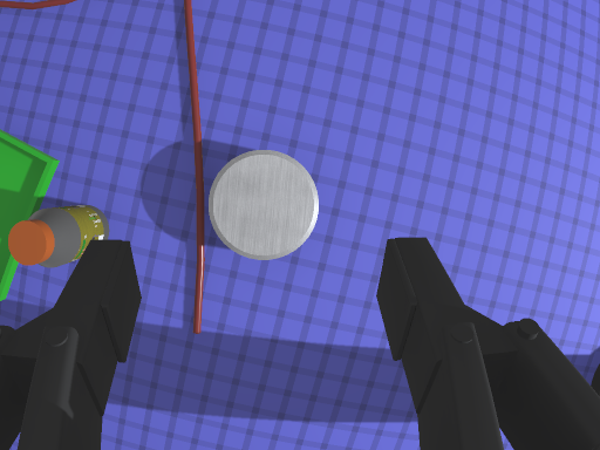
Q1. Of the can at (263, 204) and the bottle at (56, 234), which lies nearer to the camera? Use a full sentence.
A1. Measured from the camera, the closer of the can at (263, 204) and the bottle at (56, 234) is the bottle.

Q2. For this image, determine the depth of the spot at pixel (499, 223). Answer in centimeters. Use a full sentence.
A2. The range from the camera to the spot at pixel (499, 223) is 41.3 centimeters.

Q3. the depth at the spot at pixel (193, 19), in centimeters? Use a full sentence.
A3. Along the camera's viewing axis, the spot at pixel (193, 19) is 38.2 centimeters out.

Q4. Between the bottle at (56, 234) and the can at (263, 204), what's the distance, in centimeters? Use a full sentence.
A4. The can at (263, 204) lies at a distance from the bottle at (56, 234) of about 15.3 centimeters.

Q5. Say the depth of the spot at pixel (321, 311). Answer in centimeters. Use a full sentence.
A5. Looking through the camera, the spot at pixel (321, 311) is about 40.8 centimeters away.

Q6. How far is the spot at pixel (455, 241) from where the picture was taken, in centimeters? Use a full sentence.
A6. The depth of the spot at pixel (455, 241) is 41.1 centimeters.

